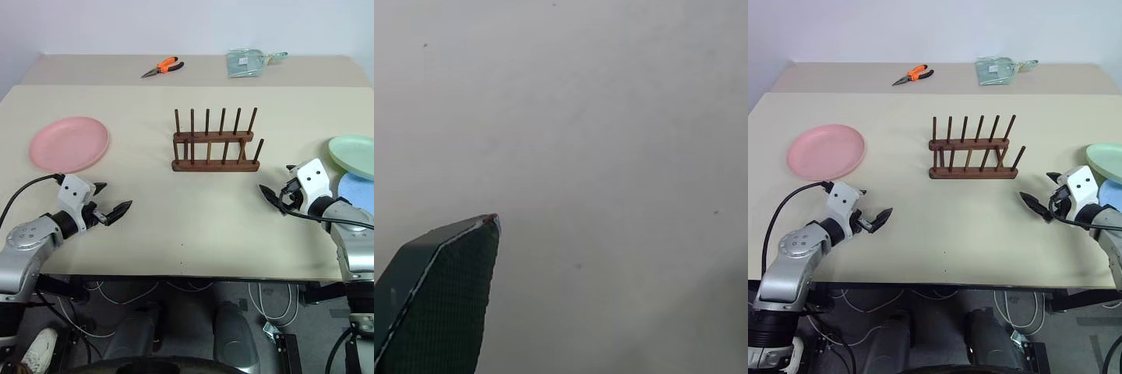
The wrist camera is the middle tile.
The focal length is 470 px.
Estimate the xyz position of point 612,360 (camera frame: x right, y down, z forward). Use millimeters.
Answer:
(11, 37, 99)

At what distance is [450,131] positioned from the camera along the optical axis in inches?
5.97

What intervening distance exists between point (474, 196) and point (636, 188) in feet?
0.146

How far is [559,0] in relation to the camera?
0.622 ft

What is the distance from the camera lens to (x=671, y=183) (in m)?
0.126

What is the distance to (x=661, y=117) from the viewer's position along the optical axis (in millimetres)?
142

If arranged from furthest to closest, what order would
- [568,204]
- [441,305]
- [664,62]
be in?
1. [664,62]
2. [568,204]
3. [441,305]

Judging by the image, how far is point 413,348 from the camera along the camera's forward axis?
0.219 feet

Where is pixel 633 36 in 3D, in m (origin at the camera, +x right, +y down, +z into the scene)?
(0.026, -0.055, 0.169)

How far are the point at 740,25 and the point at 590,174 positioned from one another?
0.085 meters

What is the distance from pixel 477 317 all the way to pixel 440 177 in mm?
58

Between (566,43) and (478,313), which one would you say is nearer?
(478,313)

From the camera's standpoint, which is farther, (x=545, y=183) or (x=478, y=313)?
(x=545, y=183)

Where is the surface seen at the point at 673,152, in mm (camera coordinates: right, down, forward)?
(32, -10, 133)

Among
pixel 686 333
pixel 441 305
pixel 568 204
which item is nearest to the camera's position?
pixel 441 305

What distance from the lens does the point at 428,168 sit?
0.143 m

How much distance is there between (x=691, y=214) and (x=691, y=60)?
0.210ft

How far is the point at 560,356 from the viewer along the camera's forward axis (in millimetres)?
100

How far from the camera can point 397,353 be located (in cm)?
6.3

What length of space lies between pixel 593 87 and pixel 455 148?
48 mm

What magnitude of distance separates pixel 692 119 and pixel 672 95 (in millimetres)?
12

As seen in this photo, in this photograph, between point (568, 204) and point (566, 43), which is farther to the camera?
point (566, 43)

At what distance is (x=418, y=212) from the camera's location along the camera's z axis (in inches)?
5.22
